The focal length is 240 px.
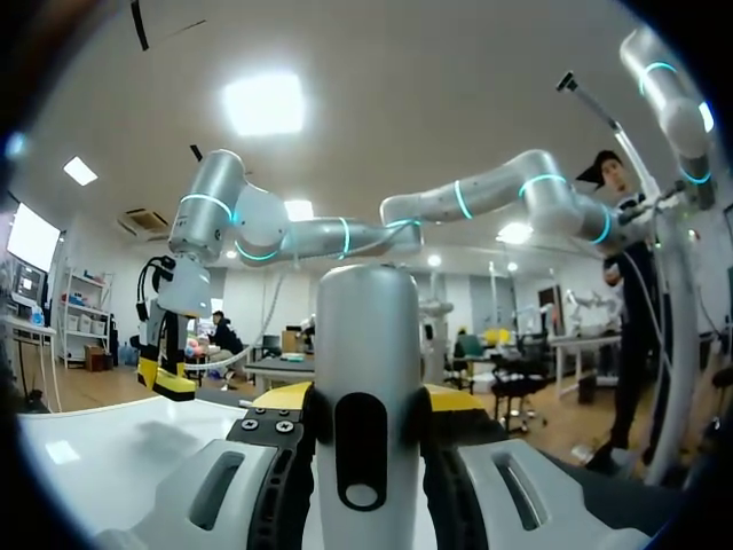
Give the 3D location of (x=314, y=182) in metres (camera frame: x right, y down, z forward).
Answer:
(-0.676, -1.177, 2.609)

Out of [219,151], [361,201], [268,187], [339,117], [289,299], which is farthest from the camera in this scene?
[289,299]

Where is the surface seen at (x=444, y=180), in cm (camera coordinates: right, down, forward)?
(84.5, -120.1, 256.2)

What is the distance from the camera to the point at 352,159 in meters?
2.263

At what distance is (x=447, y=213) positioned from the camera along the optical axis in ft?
1.832

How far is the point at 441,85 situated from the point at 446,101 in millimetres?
173

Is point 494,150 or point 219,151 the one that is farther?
point 494,150

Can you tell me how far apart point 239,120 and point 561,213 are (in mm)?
2200

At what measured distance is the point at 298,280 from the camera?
4706 millimetres

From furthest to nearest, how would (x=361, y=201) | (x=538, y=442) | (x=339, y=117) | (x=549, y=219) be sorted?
(x=361, y=201) > (x=339, y=117) > (x=538, y=442) > (x=549, y=219)

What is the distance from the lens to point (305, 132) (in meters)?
1.844

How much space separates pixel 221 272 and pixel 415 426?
237.59 inches

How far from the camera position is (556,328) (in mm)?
4067

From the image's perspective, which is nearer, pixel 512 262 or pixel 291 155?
pixel 291 155

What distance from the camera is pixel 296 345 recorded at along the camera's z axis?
6.657 ft

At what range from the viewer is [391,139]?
1.986 meters

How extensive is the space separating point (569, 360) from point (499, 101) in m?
4.254

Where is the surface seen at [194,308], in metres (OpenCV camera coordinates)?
(-0.238, 0.034, 0.260)

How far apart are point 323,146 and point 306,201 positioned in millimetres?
1009

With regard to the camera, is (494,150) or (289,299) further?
(289,299)

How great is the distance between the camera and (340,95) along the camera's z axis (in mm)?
1482

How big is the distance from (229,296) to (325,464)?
567.6cm

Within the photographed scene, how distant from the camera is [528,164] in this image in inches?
15.43
